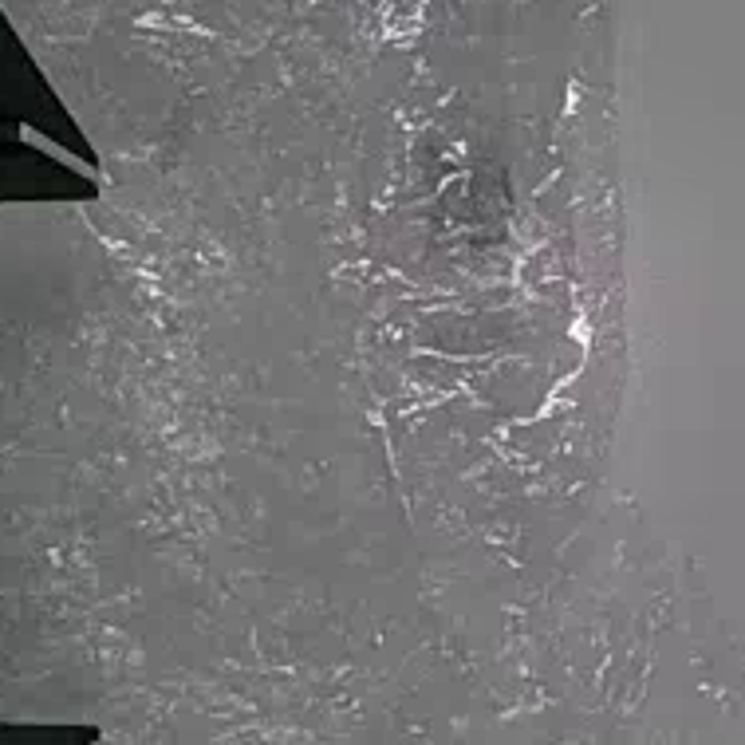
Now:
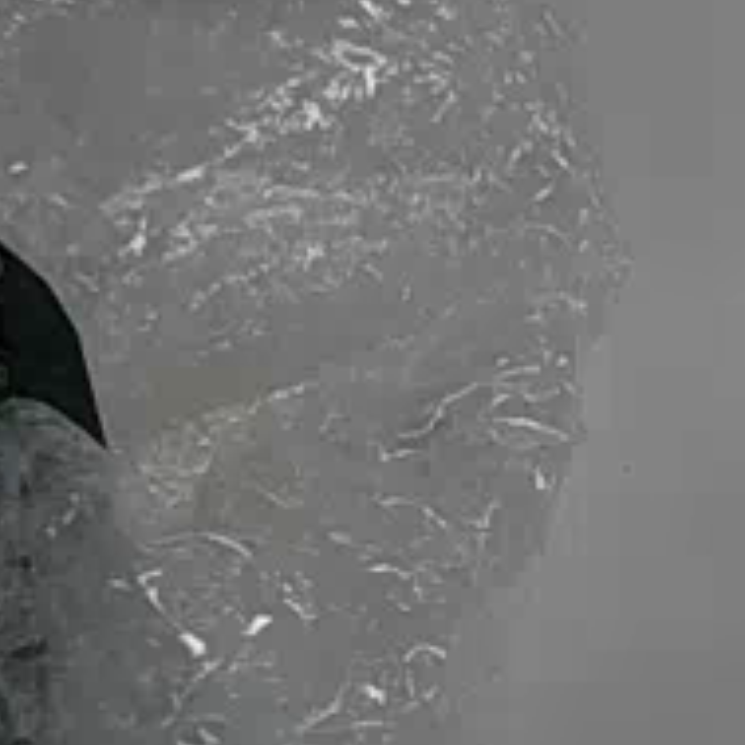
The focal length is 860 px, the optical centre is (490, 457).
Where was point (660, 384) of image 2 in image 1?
[742, 457]
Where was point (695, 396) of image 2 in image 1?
out of view
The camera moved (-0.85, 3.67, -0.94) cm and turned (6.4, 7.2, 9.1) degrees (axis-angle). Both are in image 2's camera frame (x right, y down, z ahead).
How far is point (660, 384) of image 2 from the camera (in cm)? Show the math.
In image 1: (742, 457)
Lens distortion: small
Without the rotation = (742, 457) rotated by (-6.4, -7.2, -9.1) degrees = (634, 521)
Shift in y = 521 − 384 = 137 px
Pixels from centre = 521 − 457 = 64 px
Depth = (focal length × move down − pixels from centre × move ahead) ÷ shift = (860 × 3.67 − 64 × (-0.94)) ÷ 137 = (3156.2 − (-60.16)) ÷ 137 = 3216.36 ÷ 137 = 23.5 cm
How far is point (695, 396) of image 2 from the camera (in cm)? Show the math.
In image 1: out of view, so can't triangulate
Depth ≈ 23.7 cm
